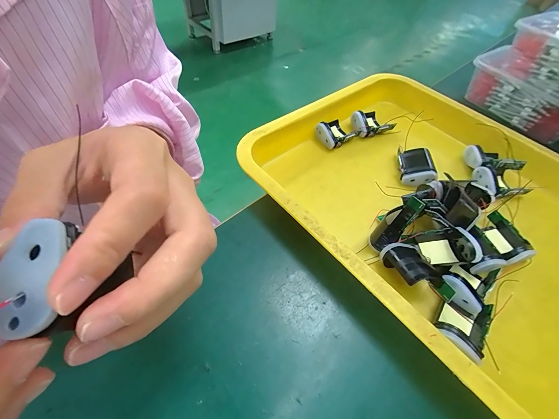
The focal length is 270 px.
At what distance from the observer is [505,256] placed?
24.1cm

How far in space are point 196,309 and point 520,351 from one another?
25.6 cm

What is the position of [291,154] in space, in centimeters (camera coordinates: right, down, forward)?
(1.4, -6.6, 32.2)

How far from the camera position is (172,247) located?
0.10 metres

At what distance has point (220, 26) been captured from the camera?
6.035 feet

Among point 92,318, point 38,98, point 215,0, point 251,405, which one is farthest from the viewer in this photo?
point 215,0

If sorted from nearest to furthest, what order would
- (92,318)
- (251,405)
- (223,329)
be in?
1. (92,318)
2. (251,405)
3. (223,329)

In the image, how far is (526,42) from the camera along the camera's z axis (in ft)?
1.11

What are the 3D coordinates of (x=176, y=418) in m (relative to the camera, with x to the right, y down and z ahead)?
(-0.065, 0.132, 0.170)

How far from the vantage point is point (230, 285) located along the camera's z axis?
0.23 metres

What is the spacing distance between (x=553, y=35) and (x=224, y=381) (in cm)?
50.0

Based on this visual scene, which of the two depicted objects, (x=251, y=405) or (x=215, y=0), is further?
(x=215, y=0)

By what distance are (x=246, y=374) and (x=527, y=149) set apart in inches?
15.54

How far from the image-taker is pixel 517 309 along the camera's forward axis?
0.23 metres

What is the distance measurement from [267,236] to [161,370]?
0.428 ft

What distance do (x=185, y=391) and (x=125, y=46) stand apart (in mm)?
256

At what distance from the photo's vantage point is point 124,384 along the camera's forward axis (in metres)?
0.17

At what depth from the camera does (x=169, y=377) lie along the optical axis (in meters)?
0.18

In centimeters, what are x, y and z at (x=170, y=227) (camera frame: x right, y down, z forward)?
(-4.3, 0.7, 10.6)

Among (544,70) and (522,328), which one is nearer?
(522,328)

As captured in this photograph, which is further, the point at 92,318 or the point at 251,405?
the point at 251,405

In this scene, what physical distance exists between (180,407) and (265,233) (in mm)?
142

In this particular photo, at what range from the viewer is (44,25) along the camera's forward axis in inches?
5.71
